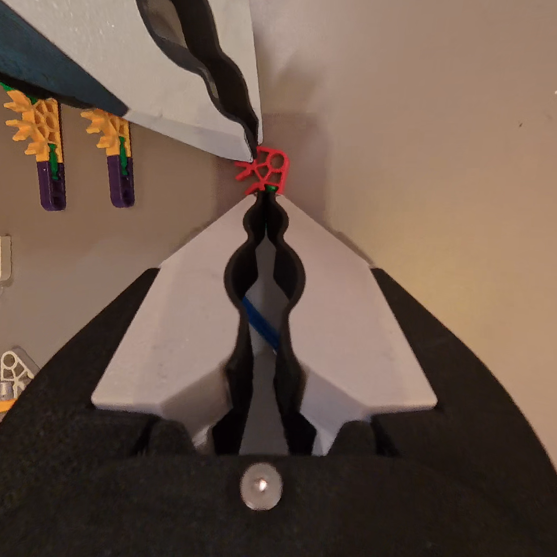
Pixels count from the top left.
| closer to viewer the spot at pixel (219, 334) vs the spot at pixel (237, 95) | the spot at pixel (219, 334) |
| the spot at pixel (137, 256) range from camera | 17 centimetres |
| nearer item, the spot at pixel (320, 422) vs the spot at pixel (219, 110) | the spot at pixel (320, 422) |
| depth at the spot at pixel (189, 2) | 10 centimetres |
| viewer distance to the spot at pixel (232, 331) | 8 centimetres |
